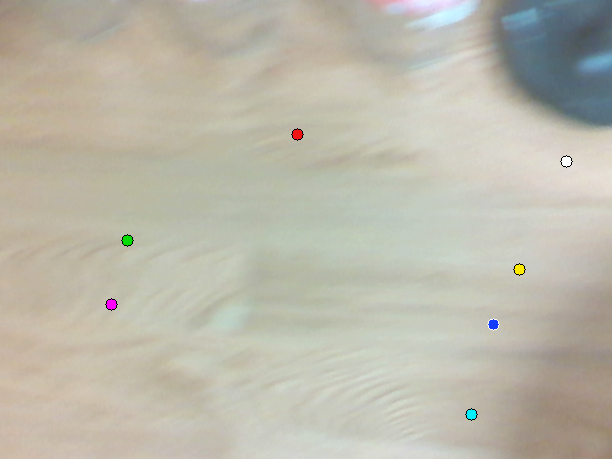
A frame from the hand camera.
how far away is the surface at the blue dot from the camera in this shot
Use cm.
Close to 48.7 cm.
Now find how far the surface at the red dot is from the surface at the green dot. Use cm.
It's about 11.5 cm.
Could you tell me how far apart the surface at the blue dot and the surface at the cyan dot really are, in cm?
Somewhere around 5.1 cm.
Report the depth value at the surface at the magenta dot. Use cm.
48.8 cm or so.
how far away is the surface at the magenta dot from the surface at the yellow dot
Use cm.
My estimate is 22.8 cm.
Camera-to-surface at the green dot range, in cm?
I'd estimate 49.6 cm.
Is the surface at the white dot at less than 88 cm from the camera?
yes
